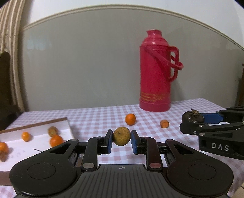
<question>Camera-to-checked worktop at (97, 115) range? Roughly is fine.</question>
<answer>About 462 mm</answer>
<question>Can you measure the red flask at (155, 73) to the checked worktop at (97, 115)? Roughly is fine.</question>
<answer>About 292 mm</answer>
<question>For this photo, is pixel (207, 108) or pixel (155, 149) closer to the camera?</question>
<answer>Pixel (155, 149)</answer>
<question>What's the distance from my viewpoint to the red flask at (155, 73)? Roughly is fine.</question>
<answer>About 431 mm</answer>
<question>depth check: pixel (181, 157) vs pixel (53, 42), which is farther</question>
<answer>Pixel (53, 42)</answer>
<question>Between pixel (181, 157) and pixel (205, 49), how far is it? Roughly is fine.</question>
<answer>About 834 mm</answer>
<question>In this picture, how far from the camera is pixel (205, 49)? Roughly is fine.</question>
<answer>About 556 mm</answer>
<question>Can you see whether pixel (149, 167) or pixel (68, 72) is farther from the camera?</question>
<answer>Pixel (68, 72)</answer>
